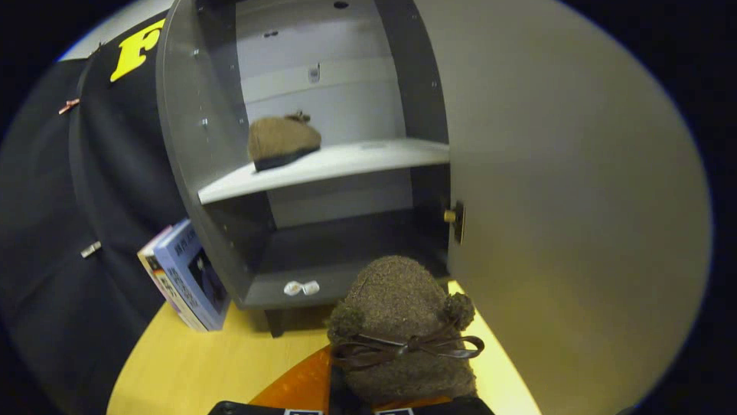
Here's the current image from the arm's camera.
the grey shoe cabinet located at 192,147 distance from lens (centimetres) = 28.7
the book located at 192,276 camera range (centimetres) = 39.7
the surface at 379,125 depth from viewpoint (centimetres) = 53.9
